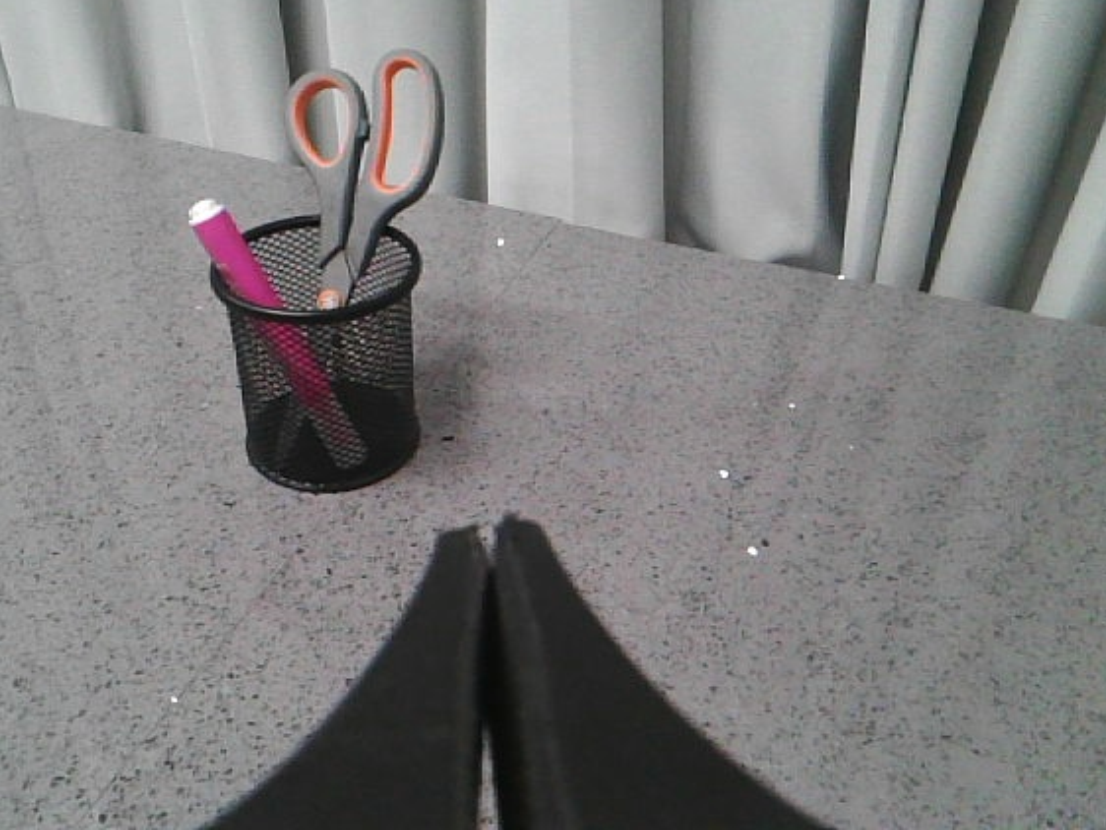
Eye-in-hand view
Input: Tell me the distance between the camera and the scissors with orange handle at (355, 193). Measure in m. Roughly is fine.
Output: 0.43 m
